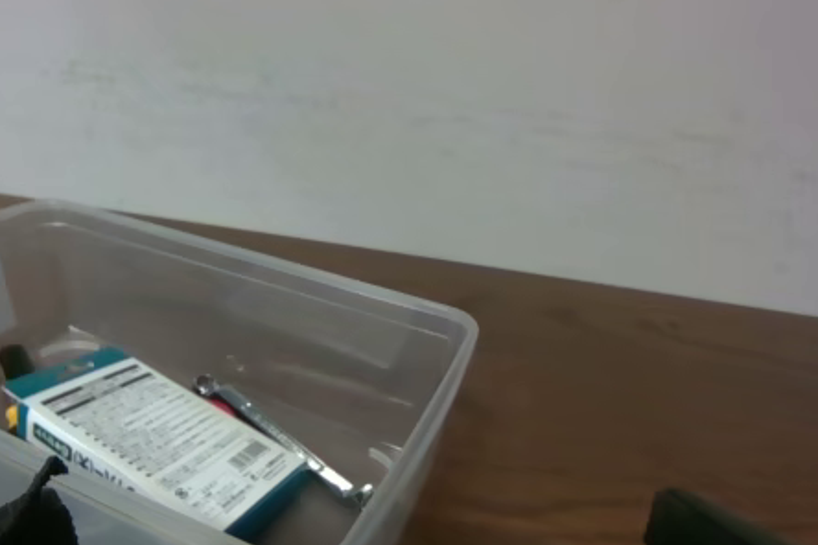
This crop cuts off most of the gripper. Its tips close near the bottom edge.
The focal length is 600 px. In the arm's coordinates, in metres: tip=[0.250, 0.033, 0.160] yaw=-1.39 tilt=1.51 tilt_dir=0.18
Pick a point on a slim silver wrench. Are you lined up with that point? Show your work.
Slim silver wrench: pixel (251, 411)
Where the gripper would land if lowered vertically: below the picture
Error right in the picture ≈ -0.056 m
Error up in the picture ≈ 0.232 m
Picture right, in the arm's axes = (cos(yaw), sin(yaw)) = (cos(-1.39), sin(-1.39)) = (0.180, -0.984)
Picture up, in the arm's axes = (-sin(yaw), cos(yaw)) = (0.984, 0.180)
Move = error right × picture right + error up × picture up = -0.056 × (0.180, -0.984) + 0.232 × (0.984, 0.180) = (0.218, 0.097) m
Target = tip + move = (0.250, 0.033) + (0.218, 0.097) = (0.468, 0.130) m
Length of the move = √(0.218² + 0.097²) = 0.239 m
Lined up (within 0.02 m)? 0.239 ≥ 0.02, so no
